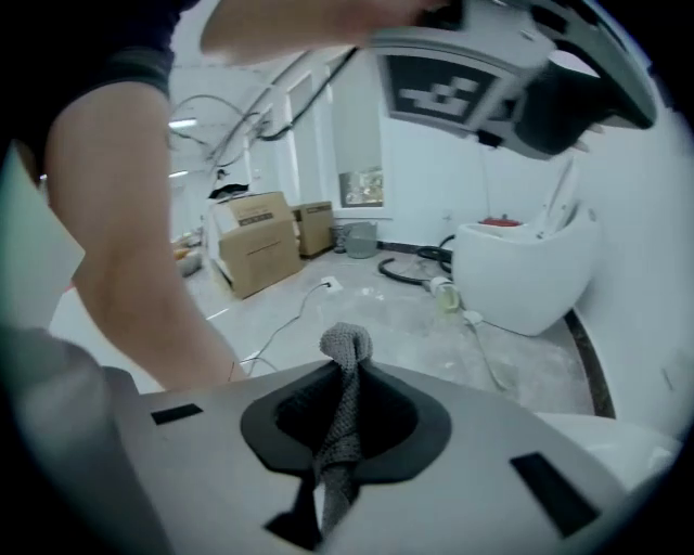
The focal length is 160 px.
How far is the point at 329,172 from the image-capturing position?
2003mm

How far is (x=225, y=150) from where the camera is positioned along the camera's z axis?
2.359 metres

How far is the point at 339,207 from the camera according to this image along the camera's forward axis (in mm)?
2206

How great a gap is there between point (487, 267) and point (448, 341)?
0.372m

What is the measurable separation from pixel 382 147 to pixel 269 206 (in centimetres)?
128.3

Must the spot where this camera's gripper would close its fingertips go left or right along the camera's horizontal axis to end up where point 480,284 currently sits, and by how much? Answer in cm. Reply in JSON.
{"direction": "right", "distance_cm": 61.5}

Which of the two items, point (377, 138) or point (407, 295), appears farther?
point (377, 138)

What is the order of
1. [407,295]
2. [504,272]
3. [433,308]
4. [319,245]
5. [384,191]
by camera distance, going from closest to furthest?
[504,272]
[433,308]
[407,295]
[384,191]
[319,245]

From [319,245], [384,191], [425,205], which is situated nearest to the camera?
[425,205]

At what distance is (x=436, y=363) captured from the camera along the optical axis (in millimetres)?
560

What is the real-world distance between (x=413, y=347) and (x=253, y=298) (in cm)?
112.9

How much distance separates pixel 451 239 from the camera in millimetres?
1273

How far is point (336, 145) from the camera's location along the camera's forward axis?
1.831 metres

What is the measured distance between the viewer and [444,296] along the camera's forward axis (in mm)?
817

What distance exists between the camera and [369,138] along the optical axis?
1.537m

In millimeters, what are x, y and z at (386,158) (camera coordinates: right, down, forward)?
(367, -1236, 1457)

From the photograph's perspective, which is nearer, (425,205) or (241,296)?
(241,296)

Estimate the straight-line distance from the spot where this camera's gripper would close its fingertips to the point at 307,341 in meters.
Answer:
0.709

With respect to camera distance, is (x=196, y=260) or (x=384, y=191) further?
(x=196, y=260)

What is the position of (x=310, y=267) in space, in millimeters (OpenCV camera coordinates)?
(-393, -116, 1590)

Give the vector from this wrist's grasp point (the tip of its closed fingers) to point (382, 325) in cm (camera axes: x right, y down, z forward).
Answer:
(16.3, 17.8, 68.6)

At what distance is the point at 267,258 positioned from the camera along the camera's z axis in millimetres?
1191

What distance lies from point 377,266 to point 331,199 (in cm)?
134.9

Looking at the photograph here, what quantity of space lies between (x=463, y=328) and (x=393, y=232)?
128.5cm

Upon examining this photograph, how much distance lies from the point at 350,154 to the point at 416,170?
92.5 centimetres

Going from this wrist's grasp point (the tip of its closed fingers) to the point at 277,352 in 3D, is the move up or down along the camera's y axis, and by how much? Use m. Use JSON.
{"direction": "down", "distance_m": 0.287}

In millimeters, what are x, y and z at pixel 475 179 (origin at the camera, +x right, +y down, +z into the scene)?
(1026, -822, 1044)
